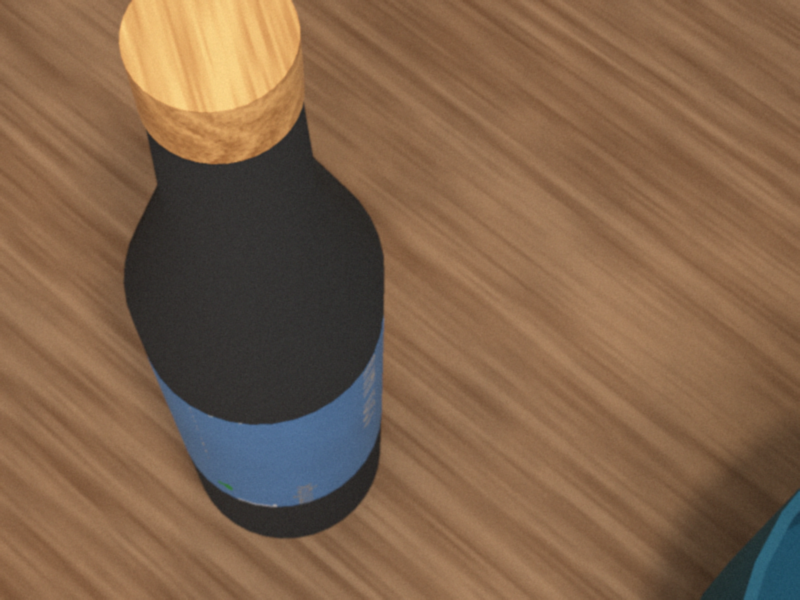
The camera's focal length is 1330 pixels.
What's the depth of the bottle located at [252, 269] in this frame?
Roughly 26.7 centimeters

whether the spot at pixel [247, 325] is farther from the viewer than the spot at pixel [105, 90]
No

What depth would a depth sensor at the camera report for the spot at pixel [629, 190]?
Roughly 47.4 centimeters

